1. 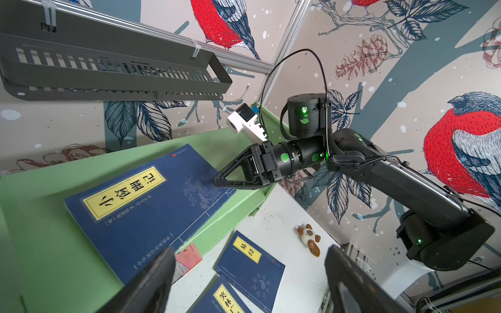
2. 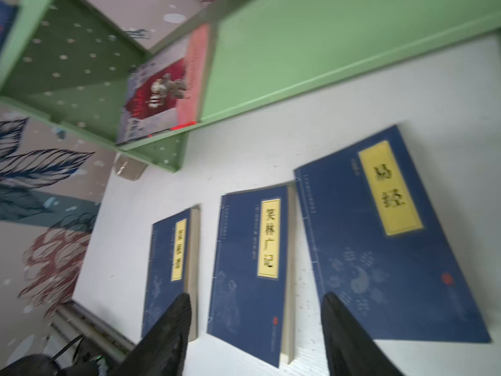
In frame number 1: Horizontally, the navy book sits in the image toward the left.
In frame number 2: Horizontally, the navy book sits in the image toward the right.
